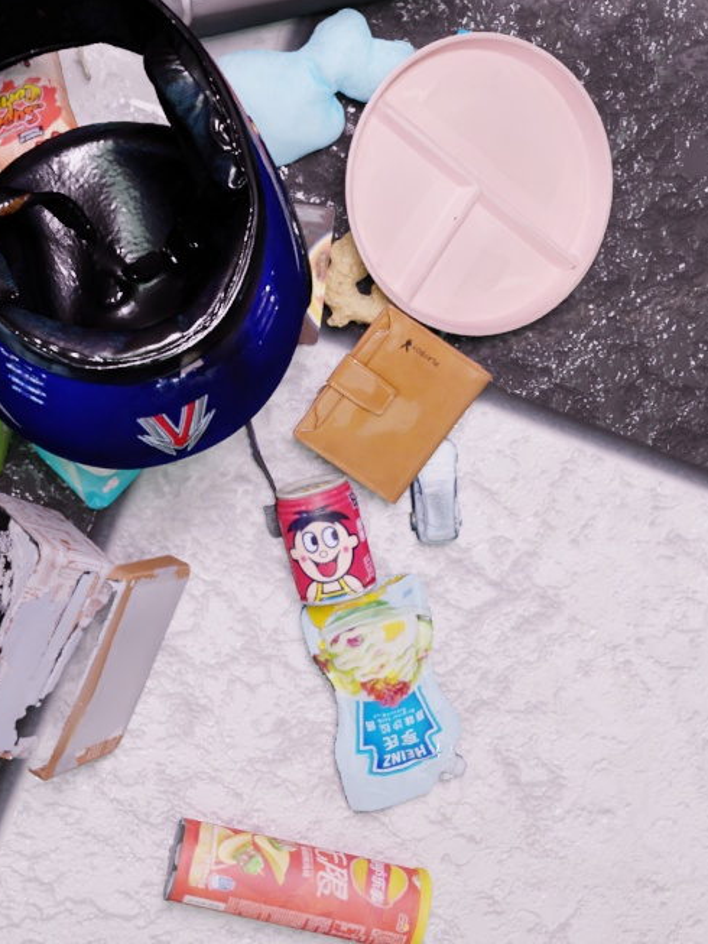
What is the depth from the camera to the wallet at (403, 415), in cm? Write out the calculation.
Opposite edges: (440, 337), (340, 470)
Real size parallel to the image plane ≈ 13.1 cm
Apparent size = √((440 - 340)² + (470 - 337)²) = 166 px
Focal length ≈ 1330 px
Distance from the camera = focal length × real size / apparent size = 1330 × 13.1 / 166 = 105.0 cm
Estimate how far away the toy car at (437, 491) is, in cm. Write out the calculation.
Opposite edges: (443, 441), (447, 542)
Real size parallel to the image plane ≈ 8.3 cm
Apparent size = √((447 - 443)² + (542 - 441)²) = 101 px
Distance from the camera = focal length × real size / apparent size = 1330 × 8.3 / 101 = 109.3 cm
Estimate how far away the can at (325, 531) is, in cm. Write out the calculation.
Opposite edges: (309, 479), (343, 597)
Real size parallel to the image plane ≈ 9.9 cm
Apparent size = √((343 - 309)² + (597 - 479)²) = 123 px
Distance from the camera = focal length × real size / apparent size = 1330 × 9.9 / 123 = 107.0 cm
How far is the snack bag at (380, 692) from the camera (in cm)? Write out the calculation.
Opposite edges: (357, 596), (411, 800)
Real size parallel to the image plane ≈ 17.6 cm
Apparent size = √((411 - 357)² + (800 - 596)²) = 211 px
Distance from the camera = focal length × real size / apparent size = 1330 × 17.6 / 211 = 110.9 cm
